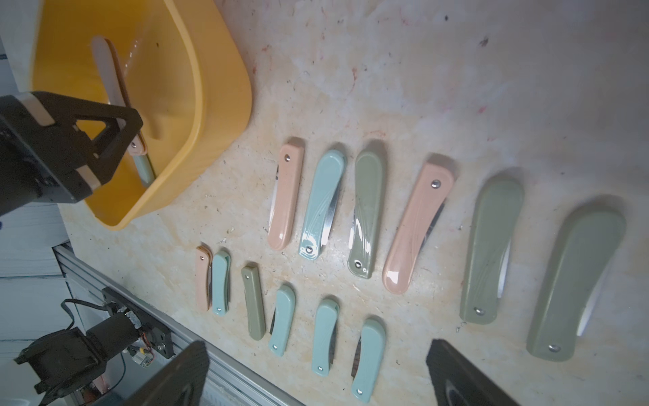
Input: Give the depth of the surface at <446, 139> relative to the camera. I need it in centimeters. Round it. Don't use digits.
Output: fifteen centimetres
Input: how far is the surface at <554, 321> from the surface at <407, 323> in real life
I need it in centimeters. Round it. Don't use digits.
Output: ten centimetres
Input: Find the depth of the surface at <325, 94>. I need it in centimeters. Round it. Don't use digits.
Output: seventeen centimetres
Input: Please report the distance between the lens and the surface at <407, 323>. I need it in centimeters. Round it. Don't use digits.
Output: twenty centimetres
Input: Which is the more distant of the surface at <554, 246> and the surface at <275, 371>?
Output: the surface at <275, 371>
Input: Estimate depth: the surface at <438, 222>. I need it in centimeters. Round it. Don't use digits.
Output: seventeen centimetres
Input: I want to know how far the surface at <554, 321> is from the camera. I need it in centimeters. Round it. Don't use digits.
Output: fifteen centimetres
